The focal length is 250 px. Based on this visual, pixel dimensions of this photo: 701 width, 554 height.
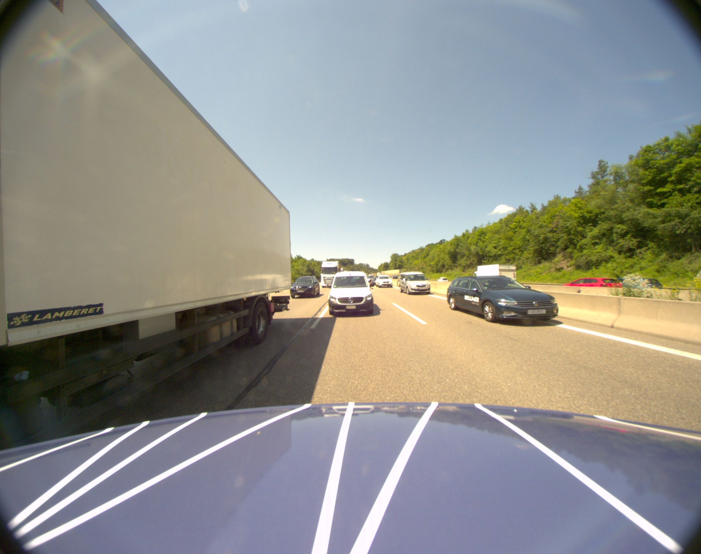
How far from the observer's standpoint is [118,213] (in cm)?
228

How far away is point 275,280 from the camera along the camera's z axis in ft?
22.9

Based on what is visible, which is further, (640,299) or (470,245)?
(470,245)

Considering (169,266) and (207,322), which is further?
(207,322)

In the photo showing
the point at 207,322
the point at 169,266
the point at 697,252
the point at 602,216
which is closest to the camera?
the point at 169,266

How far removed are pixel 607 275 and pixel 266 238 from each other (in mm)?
41345

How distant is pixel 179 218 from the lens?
3124mm

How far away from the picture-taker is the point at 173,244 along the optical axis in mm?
2984

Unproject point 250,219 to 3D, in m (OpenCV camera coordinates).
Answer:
(-2.20, -1.30, 5.34)

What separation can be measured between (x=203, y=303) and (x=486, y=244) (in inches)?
2878

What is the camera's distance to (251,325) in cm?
534

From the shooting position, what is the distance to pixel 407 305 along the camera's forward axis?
526 inches

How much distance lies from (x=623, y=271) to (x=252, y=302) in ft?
143

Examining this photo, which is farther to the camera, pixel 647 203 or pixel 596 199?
pixel 596 199

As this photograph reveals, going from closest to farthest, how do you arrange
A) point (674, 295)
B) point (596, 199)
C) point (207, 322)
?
point (207, 322)
point (674, 295)
point (596, 199)

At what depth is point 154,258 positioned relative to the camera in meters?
2.69

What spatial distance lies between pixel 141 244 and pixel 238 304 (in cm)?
227

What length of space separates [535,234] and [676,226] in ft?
71.3

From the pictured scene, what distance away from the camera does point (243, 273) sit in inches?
194

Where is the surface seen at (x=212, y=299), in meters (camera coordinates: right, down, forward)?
(-2.14, 0.30, 3.79)

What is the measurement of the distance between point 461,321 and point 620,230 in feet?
130

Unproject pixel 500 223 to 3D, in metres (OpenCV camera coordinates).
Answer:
(43.71, -16.50, 72.31)

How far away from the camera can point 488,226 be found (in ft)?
242
